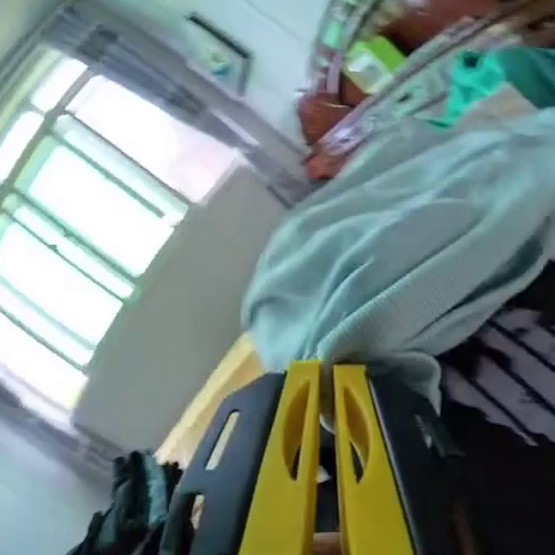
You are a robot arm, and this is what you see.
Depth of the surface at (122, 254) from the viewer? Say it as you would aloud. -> Seven feet.
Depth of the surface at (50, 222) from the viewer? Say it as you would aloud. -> Seven feet.
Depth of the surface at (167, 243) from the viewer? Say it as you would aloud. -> Seven feet.
